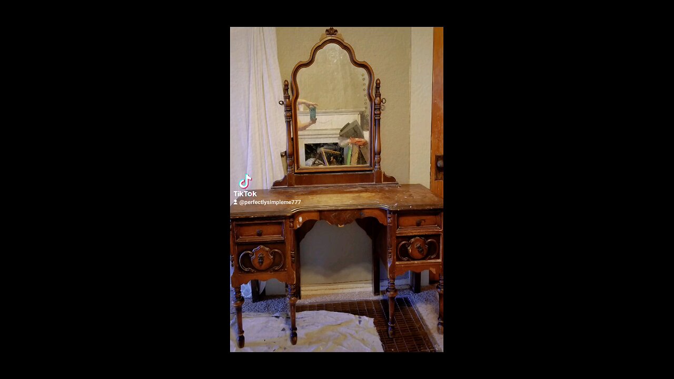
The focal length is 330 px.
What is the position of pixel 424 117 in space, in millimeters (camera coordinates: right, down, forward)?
(611, -504, 2277)

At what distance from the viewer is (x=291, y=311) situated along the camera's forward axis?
1.86 meters

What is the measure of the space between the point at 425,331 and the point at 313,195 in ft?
3.49

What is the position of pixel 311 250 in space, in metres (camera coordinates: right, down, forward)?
(-0.19, 0.45, 2.43)

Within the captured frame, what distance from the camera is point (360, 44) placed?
2166mm

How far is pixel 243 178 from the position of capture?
2254 millimetres

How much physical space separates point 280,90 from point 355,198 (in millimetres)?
888

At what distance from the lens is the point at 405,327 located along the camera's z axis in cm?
202

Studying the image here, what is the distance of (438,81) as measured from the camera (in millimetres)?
2232

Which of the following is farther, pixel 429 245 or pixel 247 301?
pixel 247 301

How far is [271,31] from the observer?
2.08 meters

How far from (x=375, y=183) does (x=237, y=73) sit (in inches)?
45.7

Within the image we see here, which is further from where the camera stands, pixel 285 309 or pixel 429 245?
pixel 285 309

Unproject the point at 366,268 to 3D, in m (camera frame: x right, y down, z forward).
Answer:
(0.23, 0.60, 2.47)

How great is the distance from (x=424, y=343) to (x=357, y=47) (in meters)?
1.88

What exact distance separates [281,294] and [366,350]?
2.81ft

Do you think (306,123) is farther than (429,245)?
Yes

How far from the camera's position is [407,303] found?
2.30m

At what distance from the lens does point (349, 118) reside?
2.16 m

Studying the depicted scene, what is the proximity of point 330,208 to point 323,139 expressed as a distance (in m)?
0.61

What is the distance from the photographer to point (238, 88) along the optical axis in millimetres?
2145
